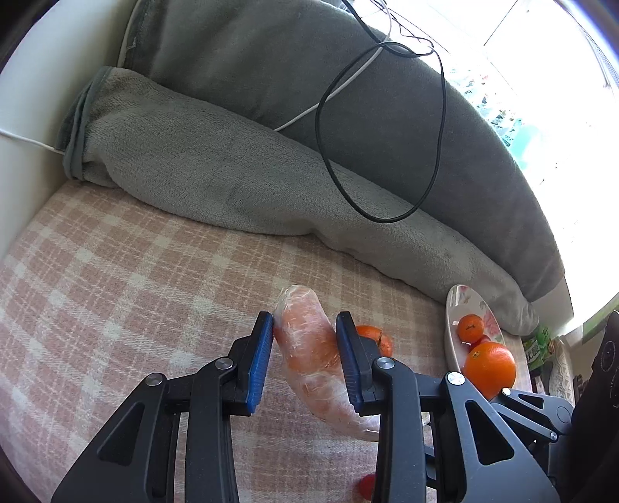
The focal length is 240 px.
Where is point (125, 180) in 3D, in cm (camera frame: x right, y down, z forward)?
(-14.4, -6.2, 14.4)

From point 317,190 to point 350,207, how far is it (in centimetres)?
3.0

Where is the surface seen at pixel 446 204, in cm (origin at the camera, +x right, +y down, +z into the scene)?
(15.9, -6.0, 22.9)

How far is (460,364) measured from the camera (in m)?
0.217

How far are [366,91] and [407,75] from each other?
40 millimetres

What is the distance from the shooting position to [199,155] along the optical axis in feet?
0.533

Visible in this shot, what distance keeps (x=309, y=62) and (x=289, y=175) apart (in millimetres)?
99

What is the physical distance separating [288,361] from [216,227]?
12.5 cm

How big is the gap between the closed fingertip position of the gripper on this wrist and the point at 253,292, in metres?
0.052

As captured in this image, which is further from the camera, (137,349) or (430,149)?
(430,149)

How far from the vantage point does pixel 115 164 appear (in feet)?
0.437

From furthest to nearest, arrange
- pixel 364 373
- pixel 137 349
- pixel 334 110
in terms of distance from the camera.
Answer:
pixel 334 110, pixel 137 349, pixel 364 373

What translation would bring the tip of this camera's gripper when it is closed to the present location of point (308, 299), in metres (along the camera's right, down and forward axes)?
(0.002, -0.012, -0.001)

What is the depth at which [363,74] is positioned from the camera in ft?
0.478

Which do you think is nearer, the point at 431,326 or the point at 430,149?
the point at 430,149

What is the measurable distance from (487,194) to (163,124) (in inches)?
13.08

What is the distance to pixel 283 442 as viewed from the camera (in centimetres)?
11.2

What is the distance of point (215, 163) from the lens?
0.553 feet

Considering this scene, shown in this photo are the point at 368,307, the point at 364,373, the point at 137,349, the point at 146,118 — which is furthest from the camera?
the point at 368,307

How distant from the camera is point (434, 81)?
14.0 centimetres

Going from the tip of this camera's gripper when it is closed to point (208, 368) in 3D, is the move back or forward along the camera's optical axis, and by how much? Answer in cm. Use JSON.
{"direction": "back", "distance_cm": 5.7}

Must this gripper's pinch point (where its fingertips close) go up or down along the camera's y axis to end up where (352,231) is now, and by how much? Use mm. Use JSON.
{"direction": "up", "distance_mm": 56}

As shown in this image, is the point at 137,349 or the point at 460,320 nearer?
the point at 137,349

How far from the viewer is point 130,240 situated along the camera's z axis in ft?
0.460

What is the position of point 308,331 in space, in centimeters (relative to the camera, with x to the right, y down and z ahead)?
(0.2, 3.7, 11.6)

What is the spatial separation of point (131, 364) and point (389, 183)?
0.845ft

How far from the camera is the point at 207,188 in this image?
6.69 inches
